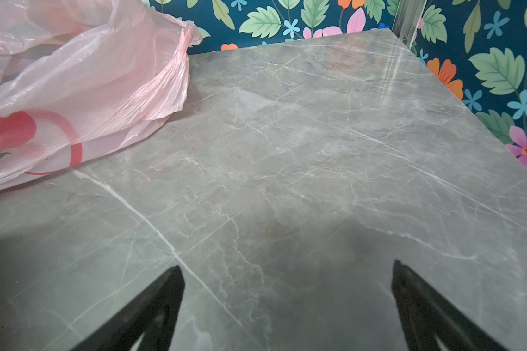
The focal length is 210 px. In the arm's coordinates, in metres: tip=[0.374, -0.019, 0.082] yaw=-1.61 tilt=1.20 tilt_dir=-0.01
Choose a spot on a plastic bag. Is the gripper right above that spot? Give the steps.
Plastic bag: at (80, 59)
Where the gripper would land: (293, 306)
Error right in the picture ≈ -0.169 m
Error up in the picture ≈ 0.152 m
Picture right, in the arm's axes = (cos(yaw), sin(yaw)) = (cos(-1.61), sin(-1.61)) = (-0.039, -0.999)
Picture up, in the arm's axes = (-sin(yaw), cos(yaw)) = (0.999, -0.039)
Move = error right × picture right + error up × picture up = -0.169 × (-0.039, -0.999) + 0.152 × (0.999, -0.039) = (0.158, 0.163) m
Goal = tip + move = (0.374, -0.019) + (0.158, 0.163) = (0.532, 0.144) m
Distance to move = √(0.158² + 0.163²) = 0.227 m
Lined up (within 0.02 m)? 0.227 ≥ 0.02, so no
